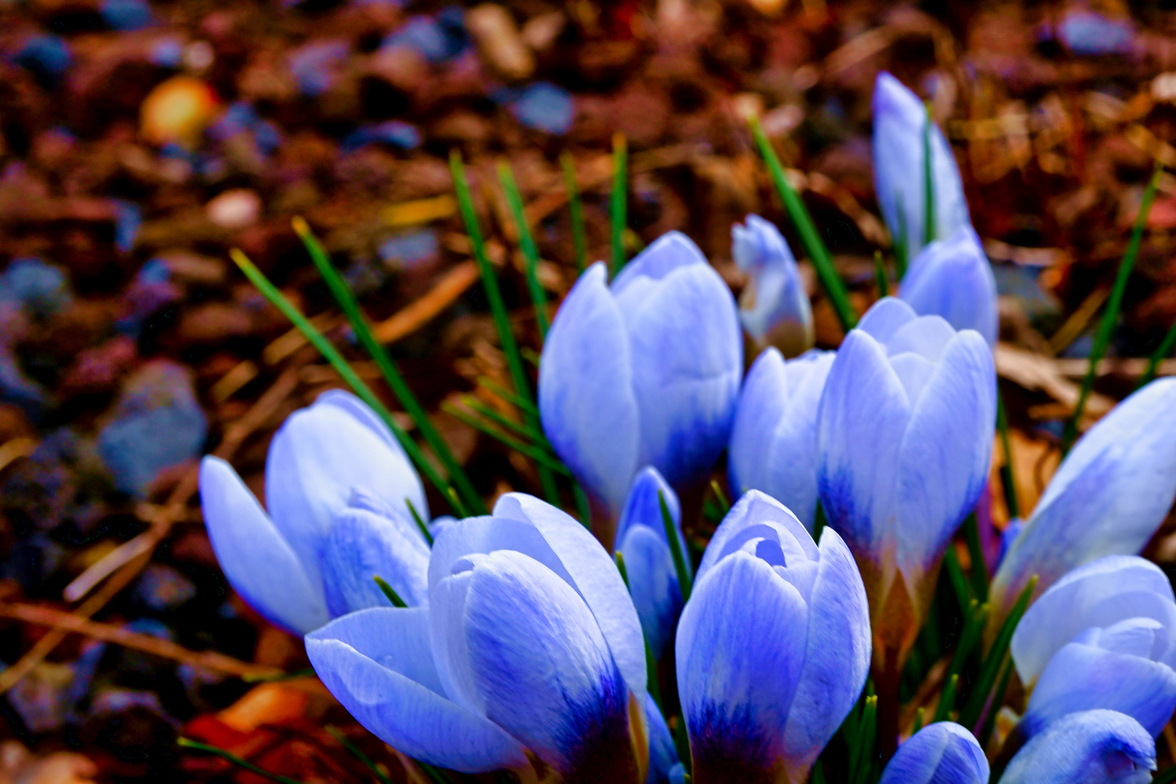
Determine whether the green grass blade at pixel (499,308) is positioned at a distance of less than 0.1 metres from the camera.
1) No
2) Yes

1)

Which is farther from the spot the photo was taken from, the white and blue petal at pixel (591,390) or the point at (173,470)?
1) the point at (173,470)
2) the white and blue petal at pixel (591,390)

1)

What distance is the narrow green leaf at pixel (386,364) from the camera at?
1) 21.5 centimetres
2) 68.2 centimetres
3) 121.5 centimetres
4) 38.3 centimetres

1)

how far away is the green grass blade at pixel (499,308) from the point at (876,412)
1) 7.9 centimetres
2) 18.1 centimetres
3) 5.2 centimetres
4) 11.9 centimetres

1)

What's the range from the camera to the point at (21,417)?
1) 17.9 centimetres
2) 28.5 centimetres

2)

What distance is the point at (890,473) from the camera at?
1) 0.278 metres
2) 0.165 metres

2)

